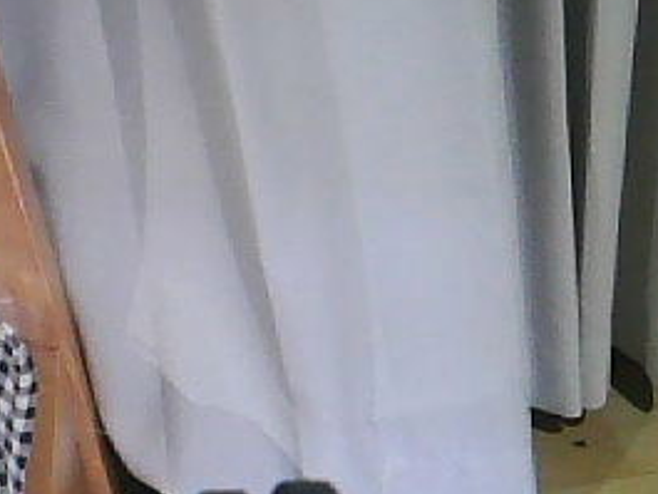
The camera sees the spot at (18, 363) at a depth of 91.3 centimeters.
As the crow flies, the spot at (58, 127) to the spot at (18, 363) is 21.8 centimeters.
The camera's distance to the spot at (199, 63) comes out to 97.9 centimeters.
Looking through the camera, the spot at (98, 179) is about 104.7 centimeters away.
The estimated depth of the spot at (150, 274) from the camera is 107.7 centimeters.
The spot at (266, 217) sits 102.7 centimeters from the camera.
The distance from the camera to the spot at (58, 127) is 102.4 centimeters.
The distance between the lens and the spot at (465, 26) is 102.4 centimeters.
